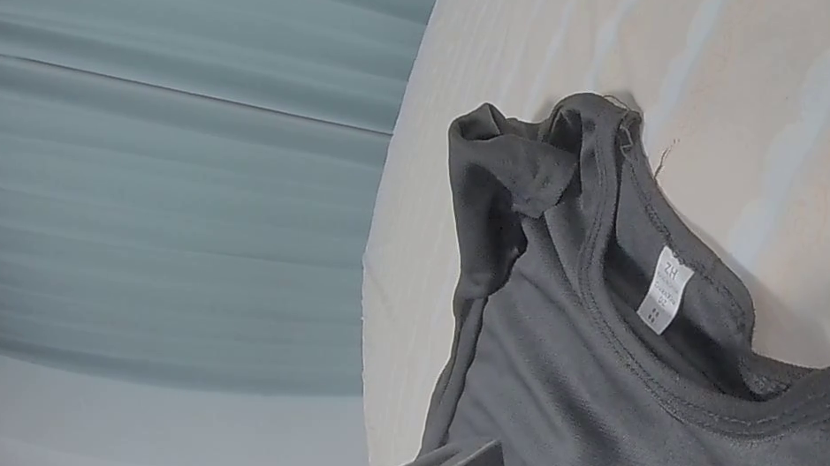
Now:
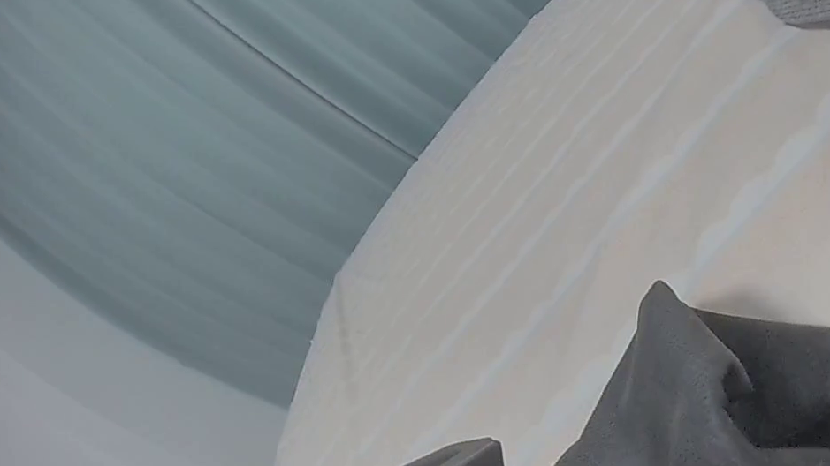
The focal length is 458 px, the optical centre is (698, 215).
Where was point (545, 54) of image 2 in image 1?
[455, 13]
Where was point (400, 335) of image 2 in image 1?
[410, 263]
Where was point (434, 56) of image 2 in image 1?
[378, 41]
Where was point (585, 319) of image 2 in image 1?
hidden
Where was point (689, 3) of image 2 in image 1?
out of view
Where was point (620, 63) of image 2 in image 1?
[491, 10]
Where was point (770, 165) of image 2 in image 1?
[545, 58]
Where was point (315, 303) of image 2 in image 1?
[354, 293]
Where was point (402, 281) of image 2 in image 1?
[403, 228]
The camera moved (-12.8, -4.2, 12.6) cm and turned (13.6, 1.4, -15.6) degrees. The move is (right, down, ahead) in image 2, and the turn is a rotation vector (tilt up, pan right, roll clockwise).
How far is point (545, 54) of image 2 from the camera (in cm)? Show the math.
Same point in image 1: (455, 13)
Lens distortion: too large to triangulate
Depth ≈ 64.9 cm
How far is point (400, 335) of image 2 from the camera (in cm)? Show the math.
Same point in image 1: (410, 263)
Lens distortion: too large to triangulate
Depth ≈ 43.2 cm
